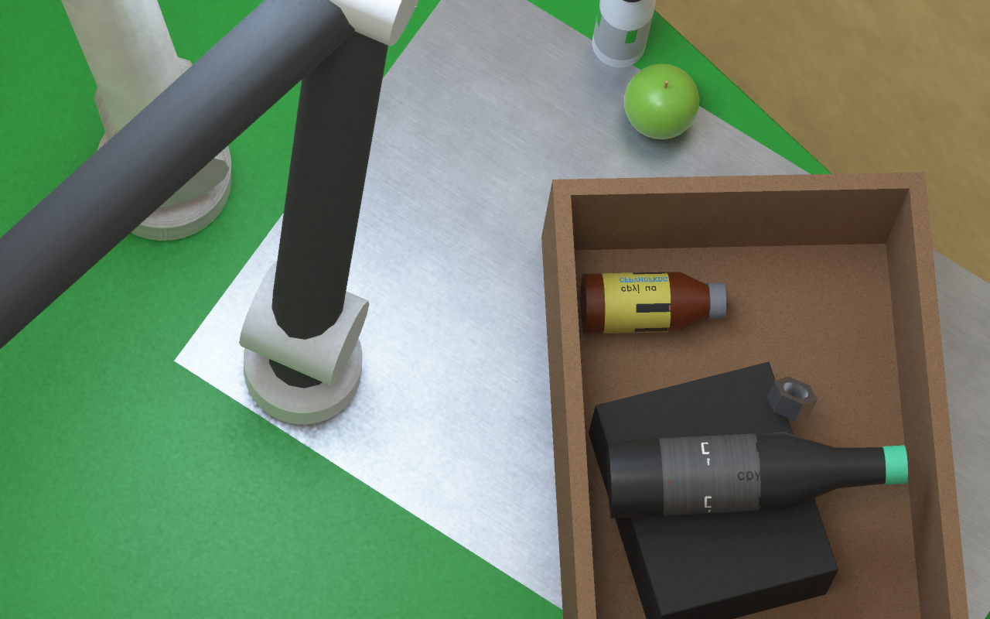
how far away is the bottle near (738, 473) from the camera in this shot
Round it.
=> It's about 9 feet away.
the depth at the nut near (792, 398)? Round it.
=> Somewhere near 9 feet.
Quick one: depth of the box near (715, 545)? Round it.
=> Approximately 9 feet.
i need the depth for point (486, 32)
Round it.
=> The depth is 10 feet.
